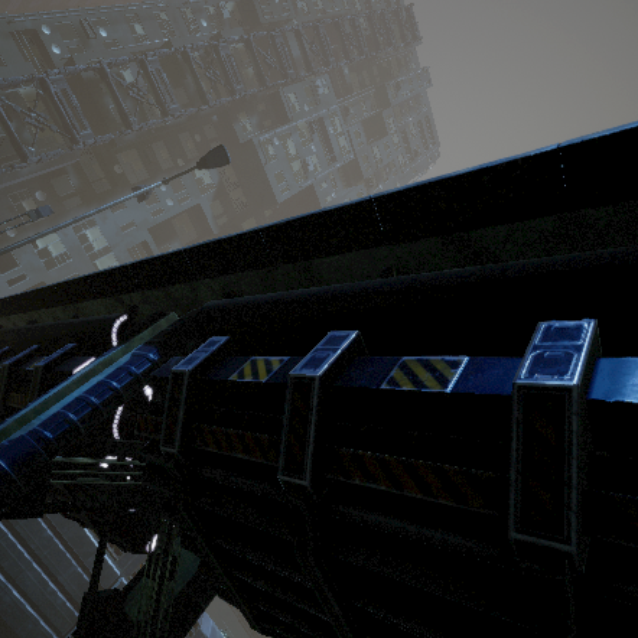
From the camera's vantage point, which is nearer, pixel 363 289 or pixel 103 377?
pixel 363 289

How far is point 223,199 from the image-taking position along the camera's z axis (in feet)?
136

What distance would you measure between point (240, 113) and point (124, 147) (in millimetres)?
12127

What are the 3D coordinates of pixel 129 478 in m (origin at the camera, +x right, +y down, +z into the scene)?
(-2.51, 2.10, 5.81)

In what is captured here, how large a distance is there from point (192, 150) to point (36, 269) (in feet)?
56.2

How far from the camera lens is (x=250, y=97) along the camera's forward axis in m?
42.9

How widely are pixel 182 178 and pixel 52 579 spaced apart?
3093 centimetres

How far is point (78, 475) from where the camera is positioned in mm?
5310

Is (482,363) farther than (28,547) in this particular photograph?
No

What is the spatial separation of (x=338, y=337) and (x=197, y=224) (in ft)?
132

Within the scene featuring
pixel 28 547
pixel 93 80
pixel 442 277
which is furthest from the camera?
pixel 93 80

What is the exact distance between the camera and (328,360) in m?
2.91

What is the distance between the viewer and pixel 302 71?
169 feet

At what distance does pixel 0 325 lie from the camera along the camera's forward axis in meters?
9.75

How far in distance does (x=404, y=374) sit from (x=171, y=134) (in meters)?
40.1

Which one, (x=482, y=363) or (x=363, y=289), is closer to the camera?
(x=482, y=363)

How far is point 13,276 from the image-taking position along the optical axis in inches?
1085

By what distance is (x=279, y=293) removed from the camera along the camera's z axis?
4.12 metres

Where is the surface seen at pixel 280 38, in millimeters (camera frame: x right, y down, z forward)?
(-3846, -26797, 45000)

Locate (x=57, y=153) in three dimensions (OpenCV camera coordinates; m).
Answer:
(-16.15, -10.17, 27.42)

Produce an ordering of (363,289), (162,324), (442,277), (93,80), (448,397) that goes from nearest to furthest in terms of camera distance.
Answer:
(448,397)
(442,277)
(363,289)
(162,324)
(93,80)

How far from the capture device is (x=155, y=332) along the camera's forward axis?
558 cm

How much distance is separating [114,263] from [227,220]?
1214 centimetres
